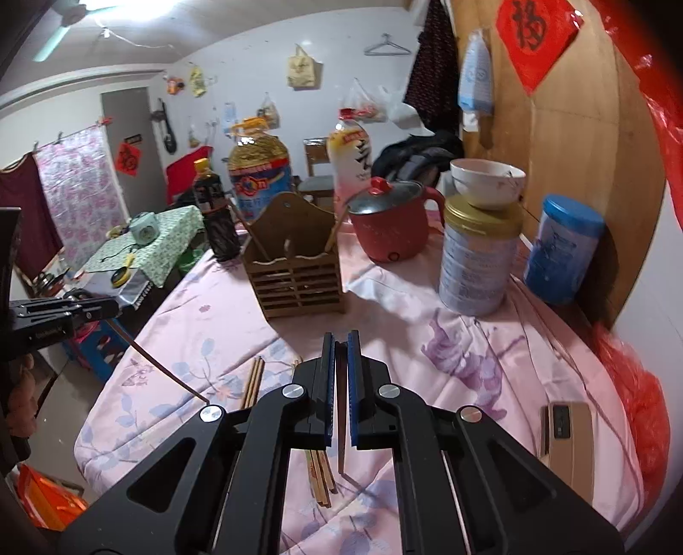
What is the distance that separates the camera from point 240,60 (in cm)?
190.7

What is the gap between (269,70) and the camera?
78.06 inches

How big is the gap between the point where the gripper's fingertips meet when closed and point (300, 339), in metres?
0.29

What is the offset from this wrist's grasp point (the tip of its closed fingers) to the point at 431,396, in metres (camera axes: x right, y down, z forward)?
(0.113, 0.123, 0.168)

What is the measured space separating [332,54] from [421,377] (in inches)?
106.29

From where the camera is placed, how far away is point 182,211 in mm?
1808

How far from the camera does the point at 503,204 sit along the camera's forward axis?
12.31 inches

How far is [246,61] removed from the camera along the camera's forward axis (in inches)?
75.37

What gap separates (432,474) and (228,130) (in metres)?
3.11

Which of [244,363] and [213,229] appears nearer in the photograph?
[244,363]

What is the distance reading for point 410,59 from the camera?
179.6cm

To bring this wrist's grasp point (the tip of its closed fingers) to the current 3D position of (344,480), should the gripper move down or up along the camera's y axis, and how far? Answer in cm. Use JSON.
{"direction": "down", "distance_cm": 18.9}

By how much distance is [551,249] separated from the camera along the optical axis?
13.52 inches

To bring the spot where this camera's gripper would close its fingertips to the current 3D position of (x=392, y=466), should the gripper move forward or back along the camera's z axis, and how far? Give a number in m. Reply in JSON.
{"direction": "forward", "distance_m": 0.099}

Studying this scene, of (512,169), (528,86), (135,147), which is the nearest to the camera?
(512,169)

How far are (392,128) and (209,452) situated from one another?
105.98 inches

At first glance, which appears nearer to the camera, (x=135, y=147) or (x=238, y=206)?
(x=238, y=206)

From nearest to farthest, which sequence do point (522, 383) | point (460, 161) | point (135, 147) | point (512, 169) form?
point (522, 383) < point (512, 169) < point (460, 161) < point (135, 147)

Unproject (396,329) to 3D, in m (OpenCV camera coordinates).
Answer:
(0.085, 0.090, 0.401)

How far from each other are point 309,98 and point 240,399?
263.3 cm

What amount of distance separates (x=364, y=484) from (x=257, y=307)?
36.3 cm

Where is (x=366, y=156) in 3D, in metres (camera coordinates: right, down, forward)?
(0.057, -0.278, 0.584)

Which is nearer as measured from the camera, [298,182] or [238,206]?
[238,206]

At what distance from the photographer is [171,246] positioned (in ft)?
5.26

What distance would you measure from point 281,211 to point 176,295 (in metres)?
0.35

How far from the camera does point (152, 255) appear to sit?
1403mm

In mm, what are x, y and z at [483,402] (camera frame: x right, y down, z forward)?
(180, 165, 268)
